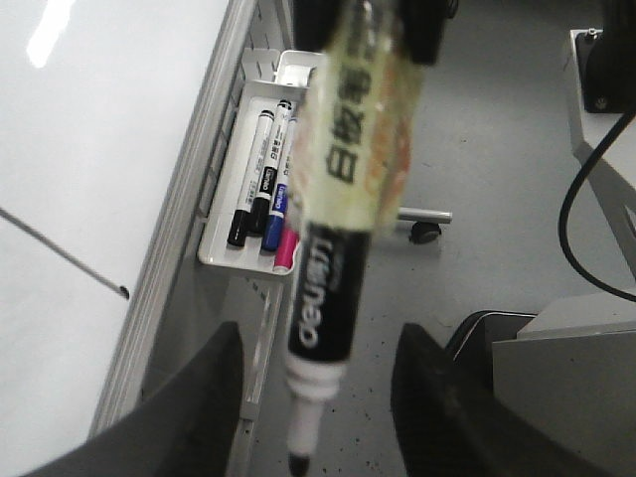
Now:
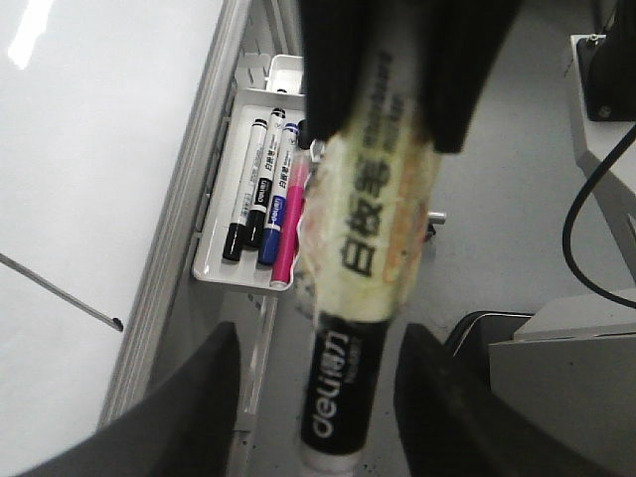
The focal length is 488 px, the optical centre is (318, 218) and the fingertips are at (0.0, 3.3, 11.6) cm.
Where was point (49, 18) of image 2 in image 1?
[69, 18]
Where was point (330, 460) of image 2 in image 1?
[315, 368]
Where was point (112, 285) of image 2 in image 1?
[120, 254]
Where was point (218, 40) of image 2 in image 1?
[226, 28]
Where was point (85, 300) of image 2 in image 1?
[95, 267]
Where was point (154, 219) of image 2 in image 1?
[160, 195]
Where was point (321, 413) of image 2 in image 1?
[307, 321]
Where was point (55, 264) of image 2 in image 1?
[67, 232]
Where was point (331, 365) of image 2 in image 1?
[316, 272]
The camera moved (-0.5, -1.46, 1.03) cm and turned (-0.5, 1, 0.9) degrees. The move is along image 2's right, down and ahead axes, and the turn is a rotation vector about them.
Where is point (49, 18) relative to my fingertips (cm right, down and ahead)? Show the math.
In image 1: (69, 18)
Lens distortion: small
Corrected for the turn = (69, 18) rotated by (0.5, -1, -0.9) degrees = (54, 15)
Parallax in x = 54 - 49 = 5 px, too small to triangulate
Depth by eye ≈ 24.6 cm
Right of the camera ≈ -13.4 cm
Down from the camera ≈ -10.0 cm
From the fingertips = (right, down, depth) - fingertips = (-13.4, -10.0, 24.6) - (0.0, 3.3, 11.6) = (-13.4, -13.3, 13.0) cm
Between the fingers? no
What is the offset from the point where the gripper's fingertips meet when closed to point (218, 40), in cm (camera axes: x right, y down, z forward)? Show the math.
In image 1: (226, 28)
Lens distortion: small
Corrected for the turn = (226, 28) rotated by (0.5, -1, -0.9) degrees = (214, 24)
Parallax in y = 24 - 40 = -16 px
Pixels from centre = 24 - 218 = -194 px
Depth = (focal length × move down - pixels from centre × move ahead) / parallax = (488 × (-1.46) - (-194) × 1.03) / (-16) = (-712.48 - (-199.82)) / (-16) = -512.66 / (-16) = 32.0 cm
Right of the camera = (x - centre x) × depth / focal length = (218 - 318) × 32.0 / 488 = -6.6 cm
Down from the camera = (y - centre y) × depth / focal length = (40 - 218) × 32.0 / 488 = -11.7 cm
From the fingertips = (right, down, depth) - fingertips = (-6.6, -11.7, 32.0) - (0.0, 3.3, 11.6) = (-6.6, -15.0, 20.4) cm
Between the fingers? no
